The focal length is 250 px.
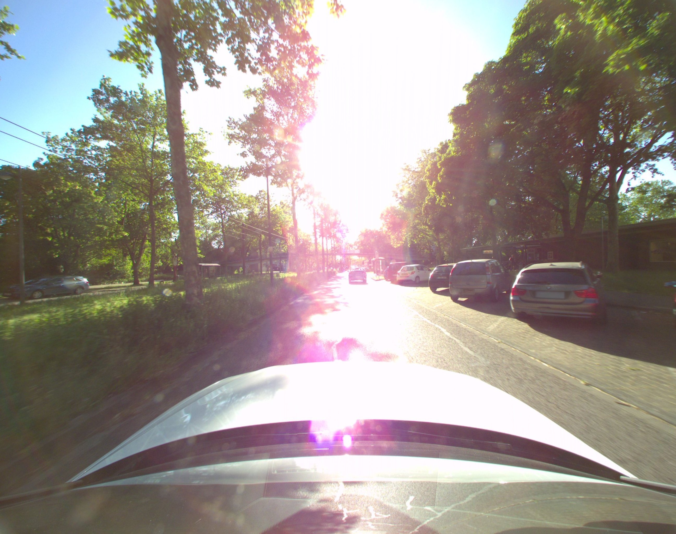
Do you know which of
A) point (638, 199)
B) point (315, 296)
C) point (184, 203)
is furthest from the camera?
point (638, 199)

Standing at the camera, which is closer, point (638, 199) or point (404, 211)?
point (404, 211)

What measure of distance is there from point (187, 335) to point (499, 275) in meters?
10.3

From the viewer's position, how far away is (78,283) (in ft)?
66.7

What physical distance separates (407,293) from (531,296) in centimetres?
795

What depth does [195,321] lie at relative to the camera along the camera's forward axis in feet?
15.8

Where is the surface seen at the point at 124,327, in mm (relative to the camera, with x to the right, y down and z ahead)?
(-3674, 1024, 4259)

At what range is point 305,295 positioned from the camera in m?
13.9

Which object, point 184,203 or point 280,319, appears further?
point 280,319

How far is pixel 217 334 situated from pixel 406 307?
6650 mm

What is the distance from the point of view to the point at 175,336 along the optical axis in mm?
4404

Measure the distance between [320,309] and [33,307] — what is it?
11372 mm

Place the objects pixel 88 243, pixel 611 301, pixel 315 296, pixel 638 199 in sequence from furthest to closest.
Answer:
pixel 638 199 → pixel 88 243 → pixel 315 296 → pixel 611 301

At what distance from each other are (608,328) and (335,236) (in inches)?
2016

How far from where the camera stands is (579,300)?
541 centimetres

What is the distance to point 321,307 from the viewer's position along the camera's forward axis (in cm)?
971

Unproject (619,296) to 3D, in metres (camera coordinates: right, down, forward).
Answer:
(9.42, 1.04, 8.62)

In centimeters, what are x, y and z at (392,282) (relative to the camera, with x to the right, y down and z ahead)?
(448, 155, 2293)

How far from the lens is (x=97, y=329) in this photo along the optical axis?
12.6ft

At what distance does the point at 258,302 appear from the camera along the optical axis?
27.2 feet

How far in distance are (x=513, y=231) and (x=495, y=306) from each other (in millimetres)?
25234

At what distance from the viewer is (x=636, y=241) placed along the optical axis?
22003mm

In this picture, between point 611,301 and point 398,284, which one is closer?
point 611,301
